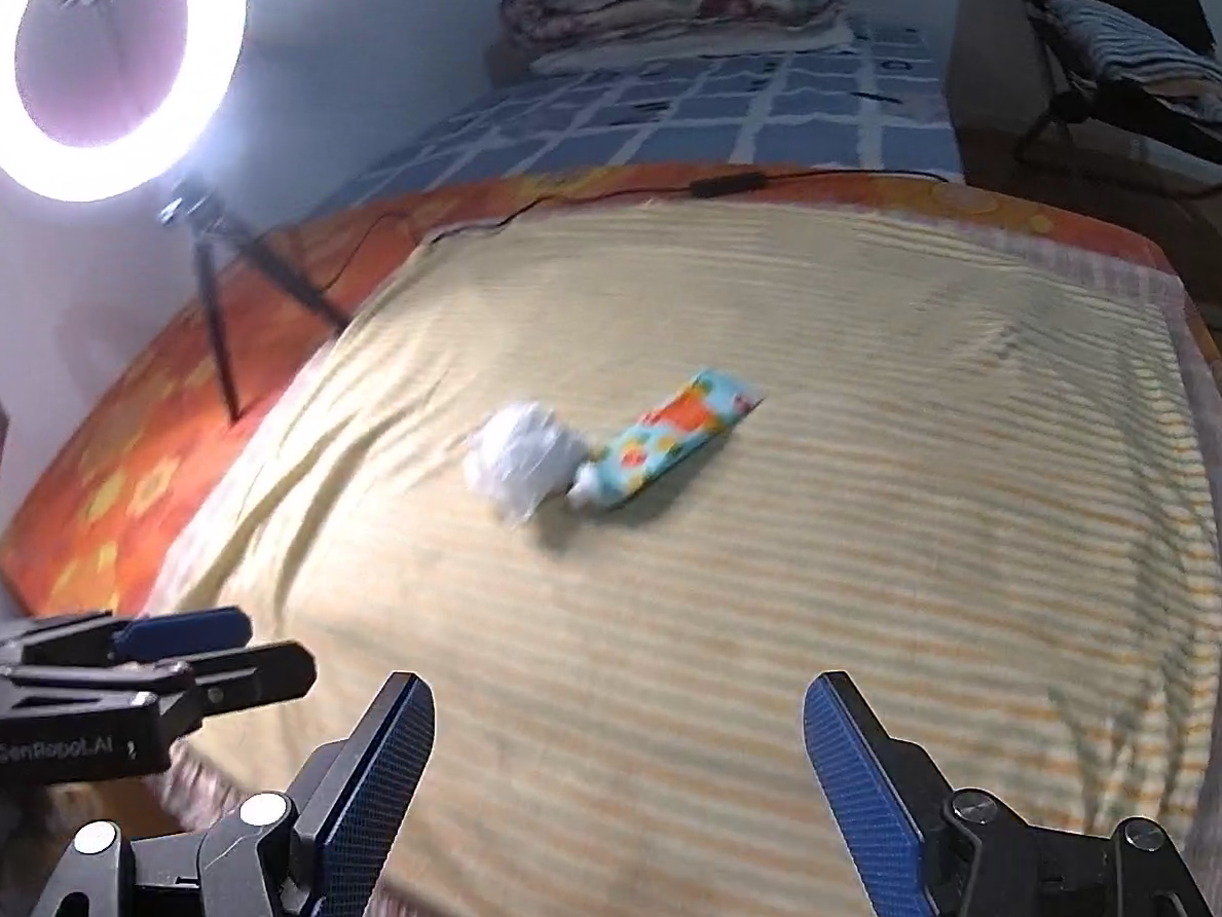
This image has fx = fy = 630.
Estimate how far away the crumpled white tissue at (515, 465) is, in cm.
29.8
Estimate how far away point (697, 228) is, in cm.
42.4
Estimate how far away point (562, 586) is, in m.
0.271
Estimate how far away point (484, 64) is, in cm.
116.5
